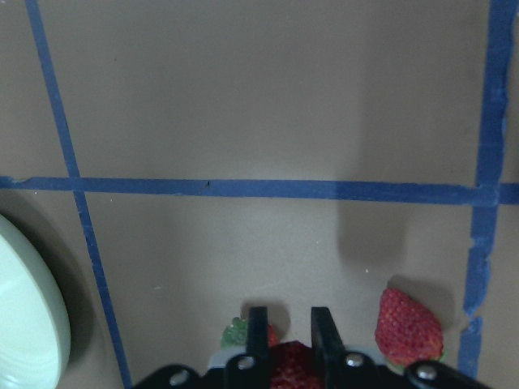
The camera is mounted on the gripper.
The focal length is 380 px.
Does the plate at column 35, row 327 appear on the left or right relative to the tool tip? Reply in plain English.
In this image, the plate sits on the gripper's left.
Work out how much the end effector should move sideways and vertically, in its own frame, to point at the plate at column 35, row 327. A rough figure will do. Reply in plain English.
Aligning the claw with the plate at column 35, row 327 in the gripper frame takes 202 millimeters left and 69 millimeters down.
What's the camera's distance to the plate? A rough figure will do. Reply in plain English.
The z-distance from the camera to the plate is 314 millimeters.
